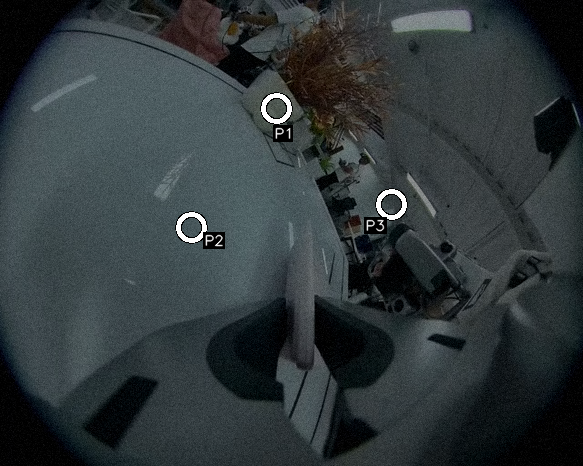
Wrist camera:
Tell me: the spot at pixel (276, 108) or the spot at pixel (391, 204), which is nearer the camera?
the spot at pixel (276, 108)
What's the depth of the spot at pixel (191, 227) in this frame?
3.2 in
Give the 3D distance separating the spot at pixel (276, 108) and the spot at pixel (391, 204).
205.8 in
